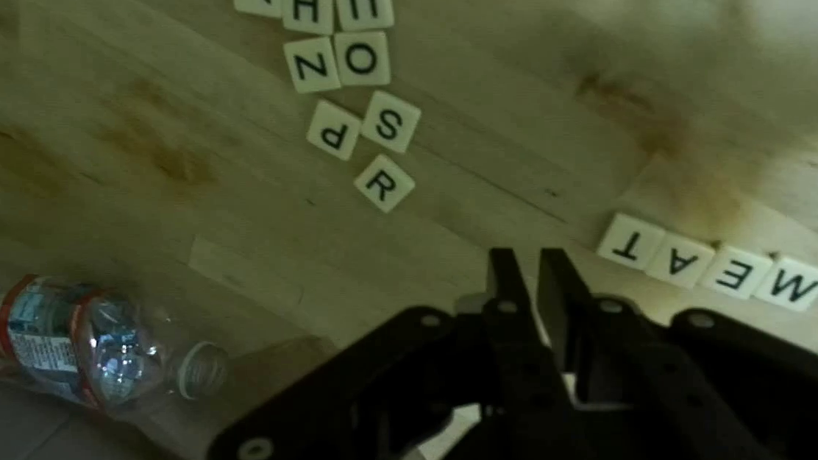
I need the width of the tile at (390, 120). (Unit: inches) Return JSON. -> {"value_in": 0.7}
